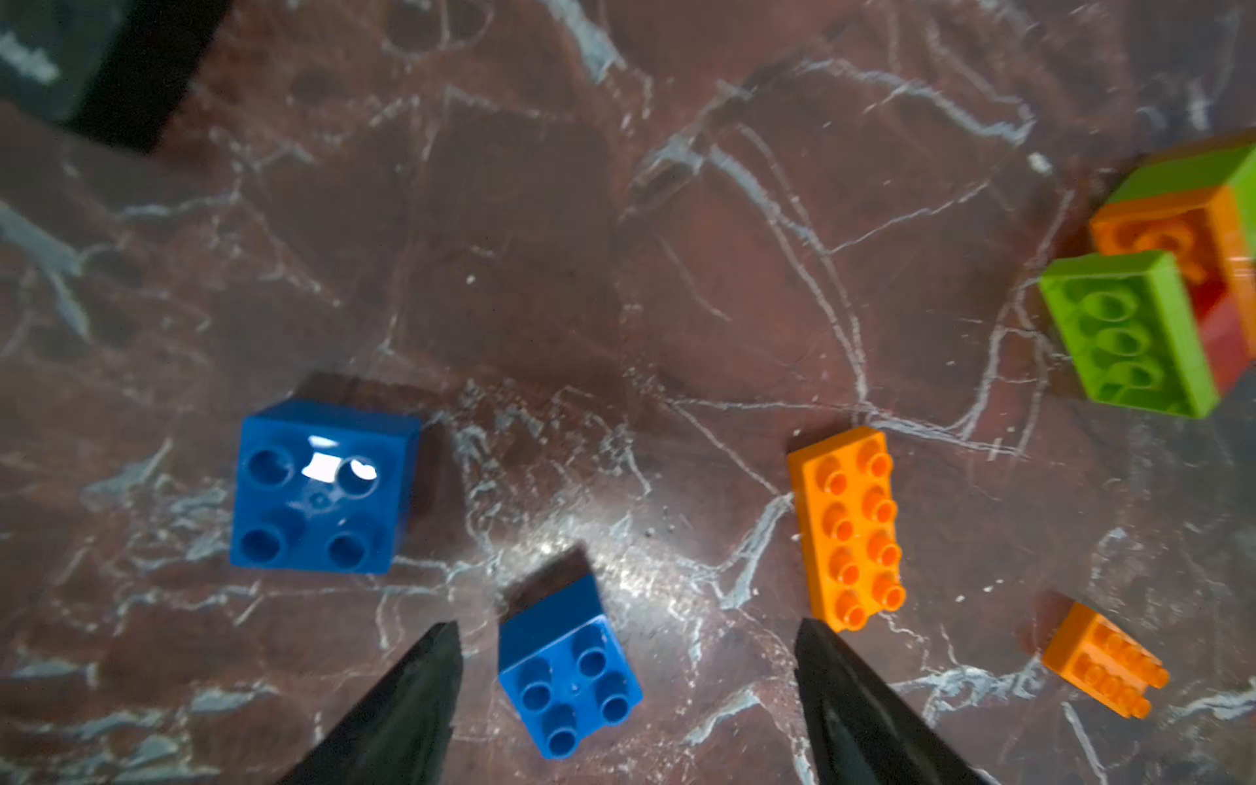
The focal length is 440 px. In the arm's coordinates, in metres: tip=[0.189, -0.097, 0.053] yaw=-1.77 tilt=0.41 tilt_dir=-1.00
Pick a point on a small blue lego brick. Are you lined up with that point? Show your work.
Small blue lego brick: pixel (569, 680)
Spot straight below the gripper: (584, 540)
Gap right in the picture ~ -0.010 m
Gap up in the picture ~ -0.028 m
Picture right, in the arm's axes = (cos(yaw), sin(yaw)) = (cos(-1.77), sin(-1.77)) = (-0.198, -0.980)
Picture up, in the arm's axes = (-sin(yaw), cos(yaw)) = (0.980, -0.198)
Move = gap right * picture right + gap up * picture up = -0.010 * (-0.198, -0.980) + (-0.028) * (0.980, -0.198) = (-0.025, 0.015) m
Target = tip + move = (0.189, -0.097) + (-0.025, 0.015) = (0.164, -0.082) m
Length of the move = sqrt((-0.025)**2 + 0.015**2) = 0.029 m
Lined up (within 0.02 m)? 0.029 >= 0.02, so no
